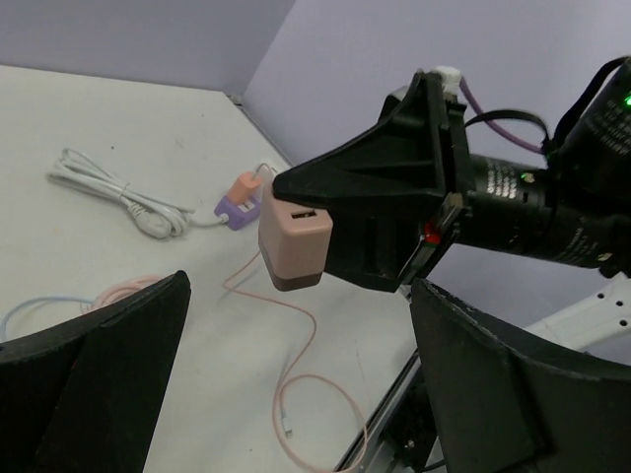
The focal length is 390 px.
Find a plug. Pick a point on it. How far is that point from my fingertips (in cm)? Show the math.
Where the fingertips would meet: at (298, 284), depth ≈ 14.9 cm
Plug: at (294, 241), depth ≈ 17.8 cm
Forward = object depth - fingertip depth = 17.8 - 14.9 = 2.9 cm
Right of the fingertips ≈ -0.3 cm
Down from the fingertips ≈ -1.6 cm
Total distance = √(forward² + right² + down²) = √(2.9² + (-0.3)² + (-1.6)²) = 3.3 cm
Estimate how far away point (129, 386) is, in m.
0.103
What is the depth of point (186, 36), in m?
0.716
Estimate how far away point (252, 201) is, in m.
0.625
